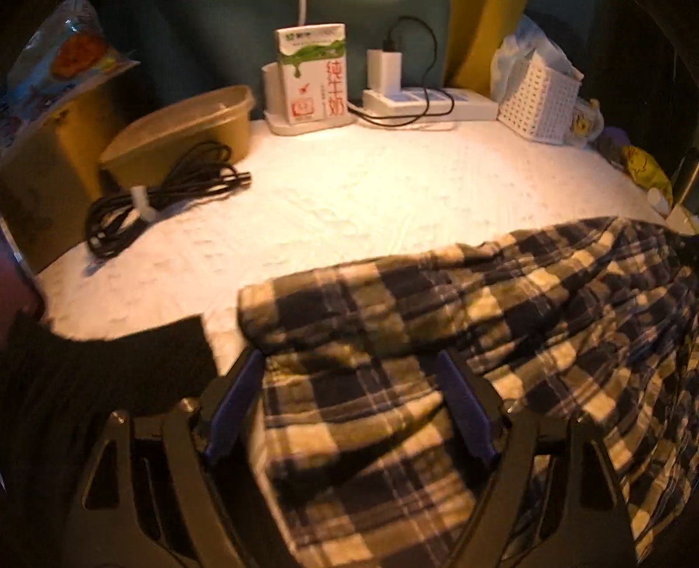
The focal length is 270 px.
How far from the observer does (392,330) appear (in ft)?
0.367

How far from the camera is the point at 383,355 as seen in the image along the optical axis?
11.3cm

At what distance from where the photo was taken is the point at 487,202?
0.606 ft

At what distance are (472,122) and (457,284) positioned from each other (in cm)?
28.4

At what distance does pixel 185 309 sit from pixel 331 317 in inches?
3.65

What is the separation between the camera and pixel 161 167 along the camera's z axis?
18.0 cm

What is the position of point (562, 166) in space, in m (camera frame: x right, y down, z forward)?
(0.267, -0.148, 0.230)

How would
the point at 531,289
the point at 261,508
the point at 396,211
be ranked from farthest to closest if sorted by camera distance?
the point at 396,211
the point at 531,289
the point at 261,508

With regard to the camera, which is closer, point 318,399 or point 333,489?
point 333,489

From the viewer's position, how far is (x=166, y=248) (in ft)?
0.533

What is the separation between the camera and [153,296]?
14.2 centimetres

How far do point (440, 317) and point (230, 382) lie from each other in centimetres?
9.0

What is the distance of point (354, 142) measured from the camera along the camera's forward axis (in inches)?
9.18

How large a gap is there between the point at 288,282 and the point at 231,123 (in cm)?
16.7

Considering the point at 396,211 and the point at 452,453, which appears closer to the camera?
the point at 452,453

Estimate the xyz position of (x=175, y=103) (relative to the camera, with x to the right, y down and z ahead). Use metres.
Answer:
(-0.226, -0.238, 0.236)

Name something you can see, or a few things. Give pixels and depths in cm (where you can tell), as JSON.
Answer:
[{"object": "tan tub", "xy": [183, 127], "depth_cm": 16.5}, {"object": "coiled black cable", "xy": [161, 201]}, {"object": "power strip", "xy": [419, 98], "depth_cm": 25.4}, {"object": "white basket", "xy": [539, 105], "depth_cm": 21.3}, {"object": "milk carton", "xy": [314, 74], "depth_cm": 20.1}, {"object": "white quilted cloth", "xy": [349, 197], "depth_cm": 18.6}]

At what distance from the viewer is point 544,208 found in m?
0.185
